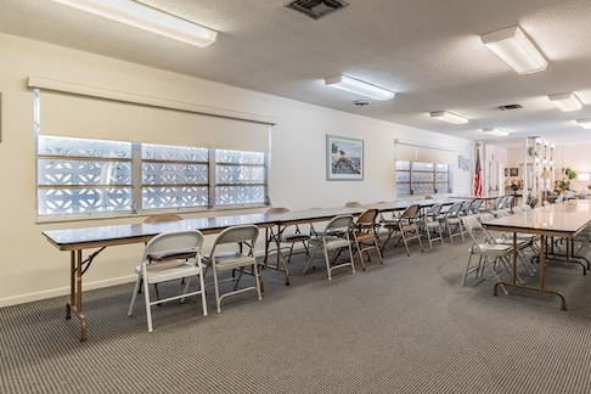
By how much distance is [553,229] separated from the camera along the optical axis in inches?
131

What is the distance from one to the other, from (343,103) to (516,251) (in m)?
3.96

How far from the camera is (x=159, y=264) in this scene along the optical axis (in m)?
3.63

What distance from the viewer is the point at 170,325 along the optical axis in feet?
10.9

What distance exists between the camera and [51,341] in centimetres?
310

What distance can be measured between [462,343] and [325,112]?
17.0 ft

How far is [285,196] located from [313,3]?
3851 millimetres

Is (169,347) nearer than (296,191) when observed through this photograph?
Yes

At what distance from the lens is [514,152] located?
49.3ft

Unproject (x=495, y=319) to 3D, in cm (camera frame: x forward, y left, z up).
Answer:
(305, -180, -110)

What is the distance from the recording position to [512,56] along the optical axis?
3.49 m

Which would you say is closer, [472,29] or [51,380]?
[51,380]

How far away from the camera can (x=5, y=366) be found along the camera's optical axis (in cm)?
270

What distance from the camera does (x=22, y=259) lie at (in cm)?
405

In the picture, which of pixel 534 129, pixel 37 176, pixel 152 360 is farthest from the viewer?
pixel 534 129

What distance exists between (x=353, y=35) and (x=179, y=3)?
159 centimetres

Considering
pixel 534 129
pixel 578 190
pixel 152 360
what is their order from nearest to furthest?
1. pixel 152 360
2. pixel 534 129
3. pixel 578 190

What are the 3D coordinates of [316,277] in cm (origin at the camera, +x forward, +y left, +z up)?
(468, -30, -105)

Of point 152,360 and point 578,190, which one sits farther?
point 578,190

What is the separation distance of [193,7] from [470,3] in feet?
7.45

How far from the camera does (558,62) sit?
3.90 meters

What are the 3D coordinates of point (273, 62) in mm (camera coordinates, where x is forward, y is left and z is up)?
(4356, 260, 1653)

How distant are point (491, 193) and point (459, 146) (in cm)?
364
